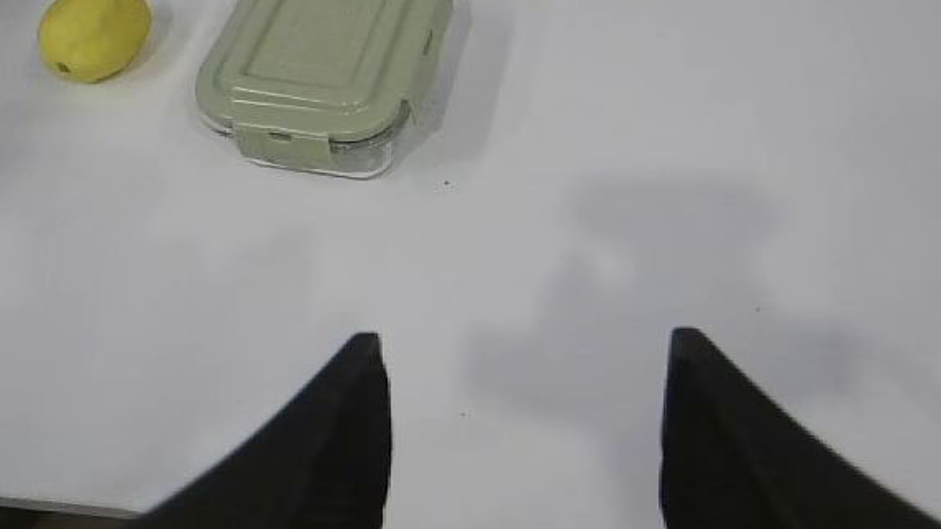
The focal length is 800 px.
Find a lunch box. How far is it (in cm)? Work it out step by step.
Pixel: (325, 53)
Opposite edges: (223, 26), (435, 79)
Size in the image = √((435 − 223)² + (79 − 26)²) = 219 px
True size ≈ 10.9 cm
Distance = focal length × true size / size in the image = 800 × 10.9 / 219 = 39.8 cm
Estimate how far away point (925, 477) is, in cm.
33.7
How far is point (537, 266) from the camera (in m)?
0.396
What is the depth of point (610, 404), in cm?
35.5
